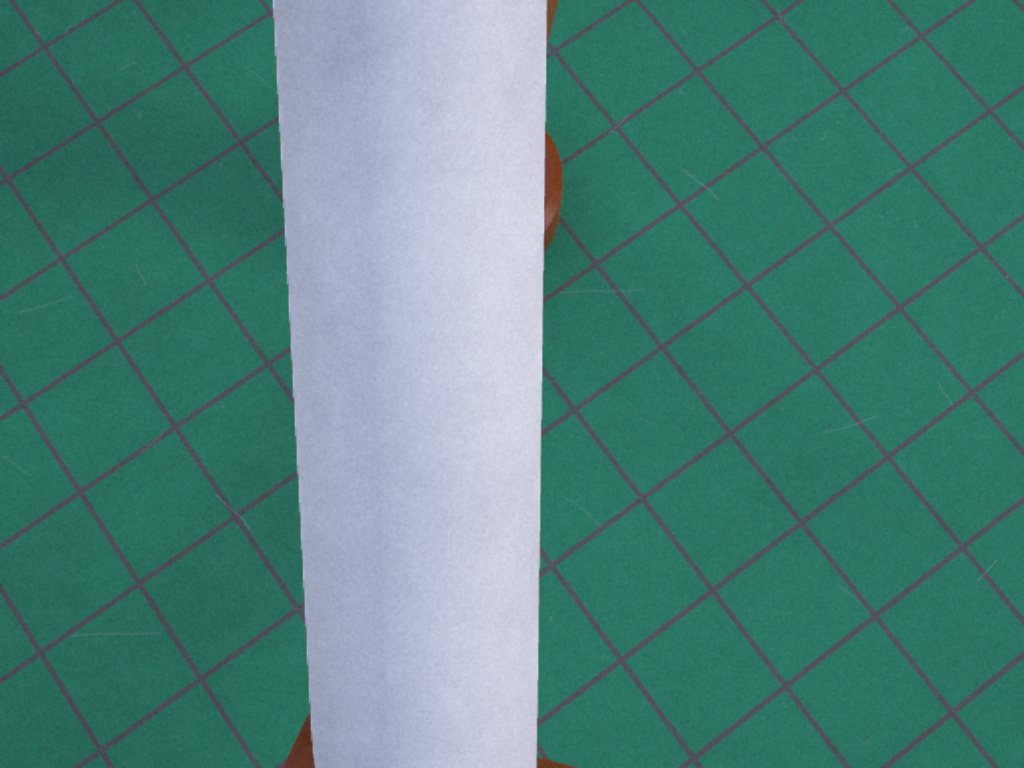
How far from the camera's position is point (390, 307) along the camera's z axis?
198mm

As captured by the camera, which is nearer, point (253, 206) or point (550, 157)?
point (550, 157)

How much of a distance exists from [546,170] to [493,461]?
30.5 cm

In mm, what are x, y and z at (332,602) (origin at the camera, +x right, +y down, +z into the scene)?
(-33, 40, 220)

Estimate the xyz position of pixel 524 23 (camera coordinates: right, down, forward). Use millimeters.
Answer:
(2, -58, 194)

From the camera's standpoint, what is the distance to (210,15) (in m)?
0.556

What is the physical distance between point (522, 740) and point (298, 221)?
4.31 inches

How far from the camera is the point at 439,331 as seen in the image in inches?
7.84

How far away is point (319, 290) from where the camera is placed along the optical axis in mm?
202

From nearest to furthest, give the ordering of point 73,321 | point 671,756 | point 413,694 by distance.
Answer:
1. point 413,694
2. point 671,756
3. point 73,321

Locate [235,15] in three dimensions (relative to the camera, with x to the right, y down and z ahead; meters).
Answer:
(-0.127, -0.170, 0.556)

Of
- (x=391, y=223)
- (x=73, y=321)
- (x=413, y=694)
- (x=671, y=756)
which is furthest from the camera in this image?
(x=73, y=321)

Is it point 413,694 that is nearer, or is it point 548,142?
point 413,694

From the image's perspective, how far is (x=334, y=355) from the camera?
20.4cm

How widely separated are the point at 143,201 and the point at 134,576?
165mm

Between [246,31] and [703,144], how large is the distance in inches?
8.46

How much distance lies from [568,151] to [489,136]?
351mm

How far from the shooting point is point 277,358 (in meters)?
0.515

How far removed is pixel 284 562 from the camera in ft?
1.618

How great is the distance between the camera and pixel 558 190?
498 mm

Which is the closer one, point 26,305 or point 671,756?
point 671,756

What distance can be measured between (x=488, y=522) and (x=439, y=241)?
5.2 centimetres

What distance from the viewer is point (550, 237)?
0.515 metres
